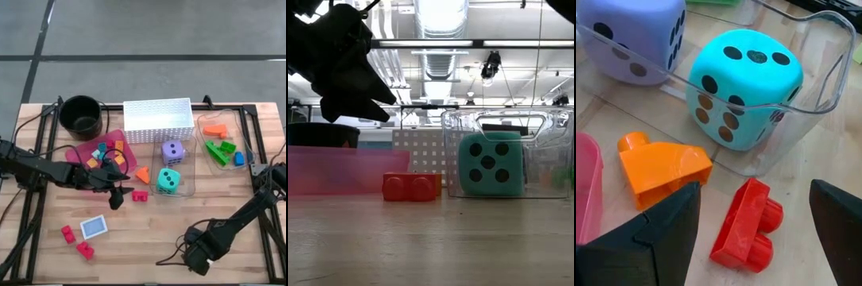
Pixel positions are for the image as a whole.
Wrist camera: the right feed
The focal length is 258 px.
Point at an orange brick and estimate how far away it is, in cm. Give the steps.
Pixel: (662, 168)
Opposite edges: (625, 177), (695, 146)
Size in the image = √((695 − 625)² + (177 − 146)²) = 77 px
Actual size ≈ 5.9 cm
Distance = focal length × actual size ÷ size in the image = 258 × 5.9 ÷ 77 = 19.8 cm
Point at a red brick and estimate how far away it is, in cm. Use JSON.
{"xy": [748, 226], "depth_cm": 18.4}
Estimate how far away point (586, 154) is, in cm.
16.3
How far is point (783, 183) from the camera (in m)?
0.252
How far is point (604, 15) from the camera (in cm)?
21.0
